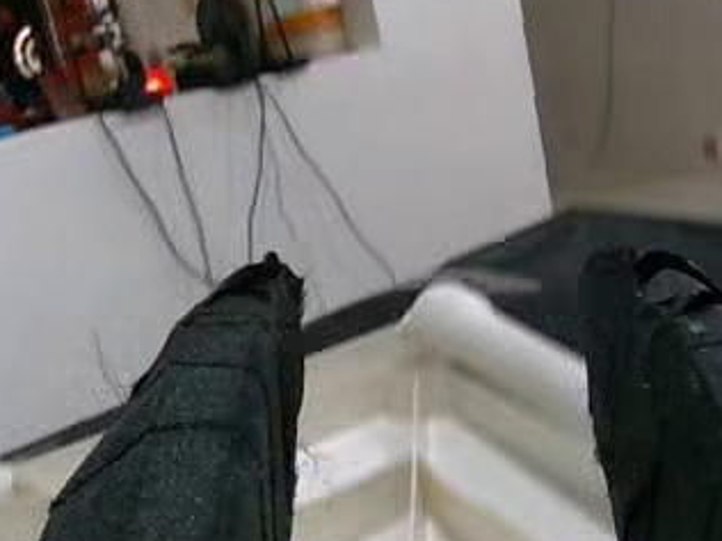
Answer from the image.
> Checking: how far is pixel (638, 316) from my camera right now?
8.4 cm
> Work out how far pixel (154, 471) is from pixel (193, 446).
0.3 cm
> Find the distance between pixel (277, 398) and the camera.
8.3 cm
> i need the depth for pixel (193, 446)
6.9 cm
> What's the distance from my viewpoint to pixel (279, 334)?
8.7 cm
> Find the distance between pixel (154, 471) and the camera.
6.8 cm
